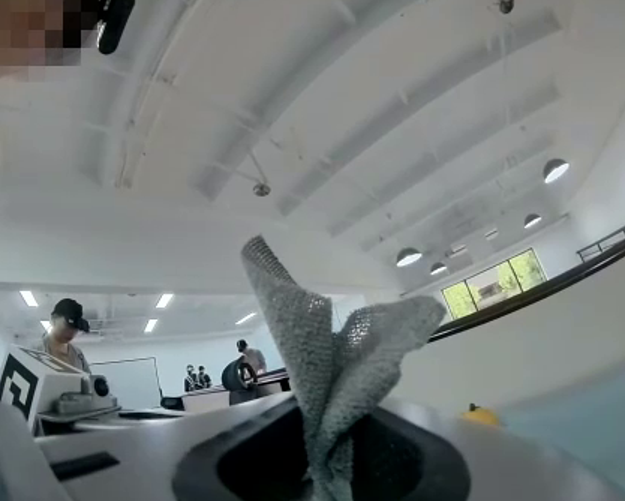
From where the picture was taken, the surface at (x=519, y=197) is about 464.6 cm away.
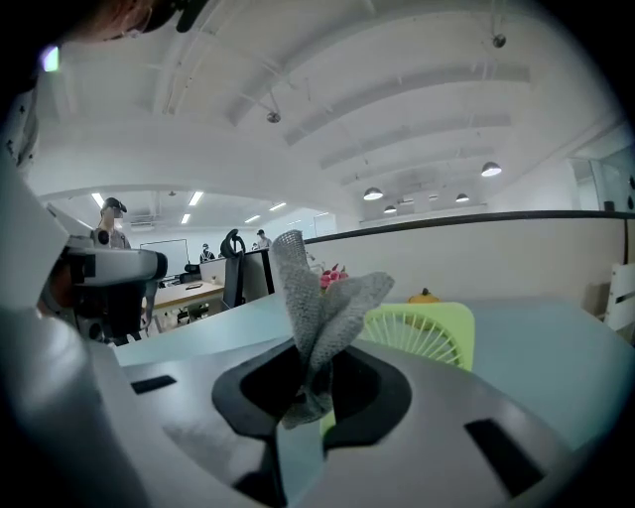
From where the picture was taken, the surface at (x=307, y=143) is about 306.2 cm away.
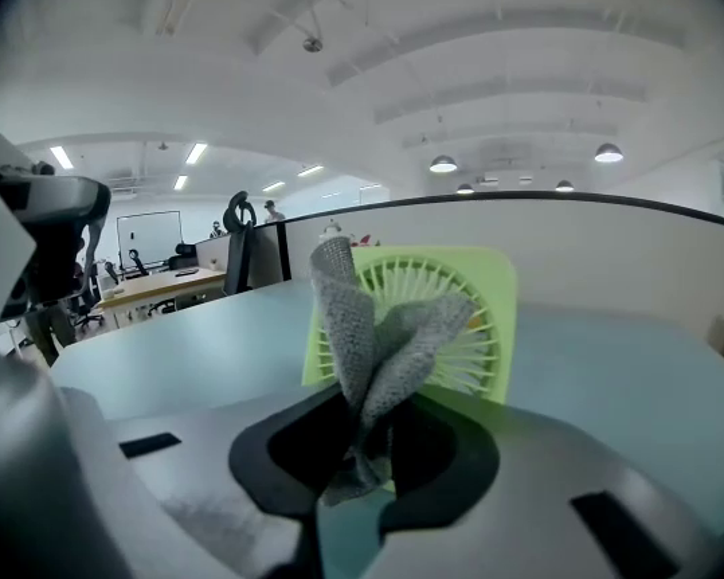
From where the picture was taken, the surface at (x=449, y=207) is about 42.8 cm away.
